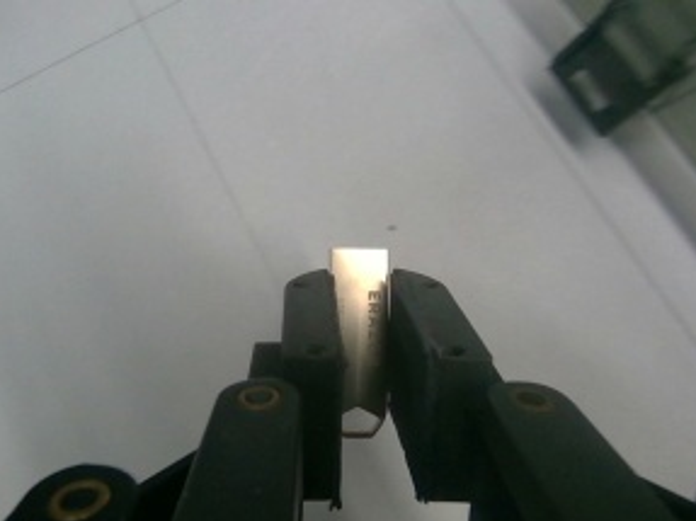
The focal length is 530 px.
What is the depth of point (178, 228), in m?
0.163
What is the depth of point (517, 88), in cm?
16.1
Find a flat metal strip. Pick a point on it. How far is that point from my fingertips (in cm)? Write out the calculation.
Where the fingertips would meet: pixel (353, 320), depth ≈ 11.2 cm
Flat metal strip: pixel (362, 301), depth ≈ 9.9 cm
Forward = object depth − fingertip depth = 9.9 − 11.2 = -1.3 cm
Right of the fingertips ≈ 0.1 cm
Down from the fingertips ≈ -0.4 cm
Total distance = √(forward² + right² + down²) = √((-1.3)² + 0.1² + (-0.4)²) = 1.4 cm
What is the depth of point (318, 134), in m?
0.165
